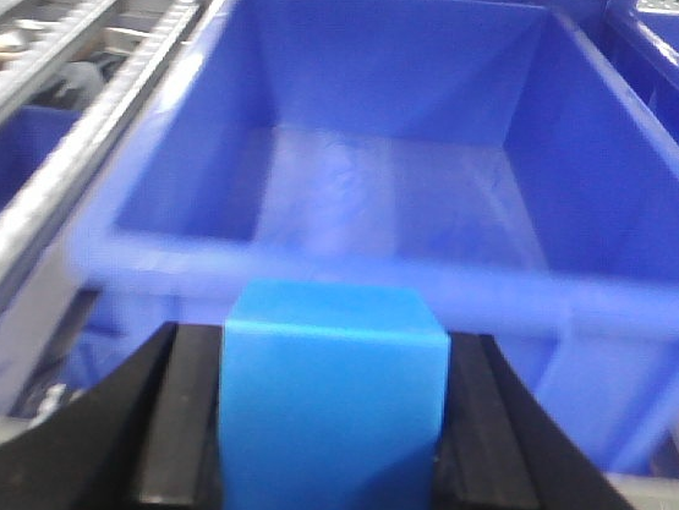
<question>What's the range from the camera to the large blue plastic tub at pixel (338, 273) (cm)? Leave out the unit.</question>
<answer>29.0</answer>
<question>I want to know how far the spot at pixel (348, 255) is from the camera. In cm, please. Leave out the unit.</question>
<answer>55.4</answer>
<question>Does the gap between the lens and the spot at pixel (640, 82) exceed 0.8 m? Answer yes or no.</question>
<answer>No</answer>
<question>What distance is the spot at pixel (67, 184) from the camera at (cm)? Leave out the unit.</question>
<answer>63.4</answer>
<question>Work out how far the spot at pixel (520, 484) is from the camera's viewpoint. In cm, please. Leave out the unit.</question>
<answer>7.8</answer>
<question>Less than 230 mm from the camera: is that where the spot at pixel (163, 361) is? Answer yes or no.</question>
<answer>Yes</answer>
